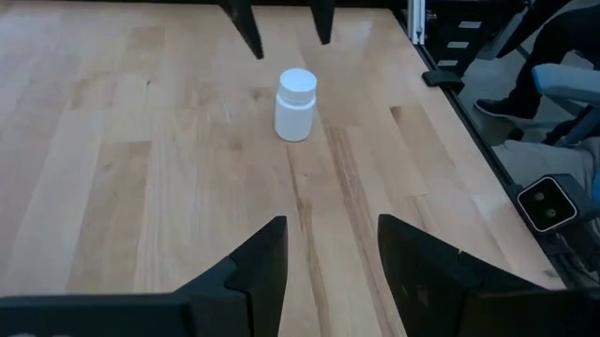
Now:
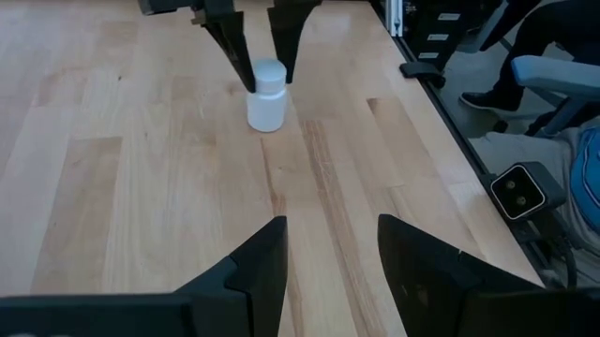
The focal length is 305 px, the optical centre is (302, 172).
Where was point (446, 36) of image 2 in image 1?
[466, 43]
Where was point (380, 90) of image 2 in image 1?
[403, 98]
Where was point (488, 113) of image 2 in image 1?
[504, 121]
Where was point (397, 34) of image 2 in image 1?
[418, 42]
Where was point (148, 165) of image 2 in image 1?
[177, 169]
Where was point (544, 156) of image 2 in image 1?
[566, 166]
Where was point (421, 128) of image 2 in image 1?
[445, 137]
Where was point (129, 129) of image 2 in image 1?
[158, 133]
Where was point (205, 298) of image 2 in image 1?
on the gripper
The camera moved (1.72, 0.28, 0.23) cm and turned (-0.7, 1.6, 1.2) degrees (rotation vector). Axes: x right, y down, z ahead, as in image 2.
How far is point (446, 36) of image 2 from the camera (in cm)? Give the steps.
In image 1: (466, 43)
Lens distortion: small
Corrected for the turn = (466, 43) rotated by (0.7, -1.6, -1.2) degrees = (453, 37)
Parallax in x = 453 − 446 = 7 px, too small to triangulate
Estimated depth ≈ 62.8 cm
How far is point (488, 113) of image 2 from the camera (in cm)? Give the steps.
In image 1: (504, 121)
Lens distortion: small
Corrected for the turn = (504, 121) rotated by (0.7, -1.6, -1.2) degrees = (491, 114)
Parallax in x = 491 − 488 = 3 px, too small to triangulate
Estimated depth ≈ 168.4 cm
